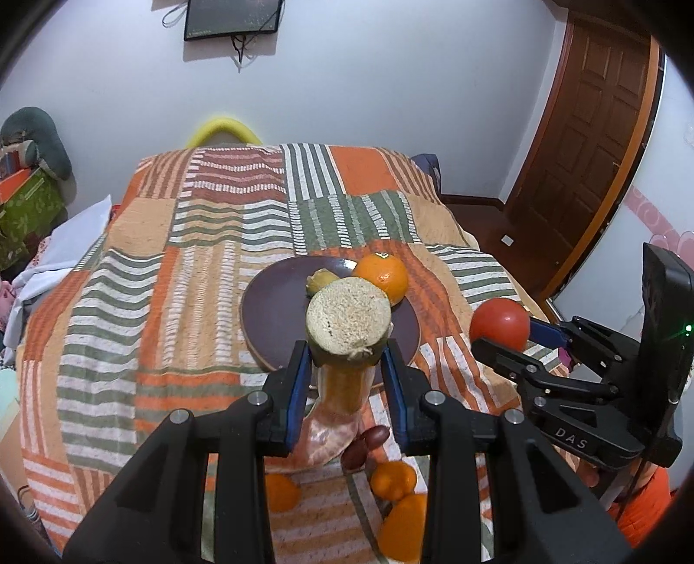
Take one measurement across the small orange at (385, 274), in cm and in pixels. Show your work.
Physical size ≈ 6.2 cm
Edge pixels: (364, 257), (406, 291)
Size in pixels = √((406 - 364)² + (291 - 257)²) = 54 px
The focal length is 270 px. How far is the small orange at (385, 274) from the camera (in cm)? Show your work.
Depth = focal length · physical size / size in pixels = 270 · 6.2 / 54 = 31.0 cm
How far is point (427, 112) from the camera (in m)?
1.26
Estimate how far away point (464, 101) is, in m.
1.24
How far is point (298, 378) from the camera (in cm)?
9.1
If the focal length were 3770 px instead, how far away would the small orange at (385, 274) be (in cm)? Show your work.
Depth = focal length · physical size / size in pixels = 3770 · 6.2 / 54 = 432.9 cm
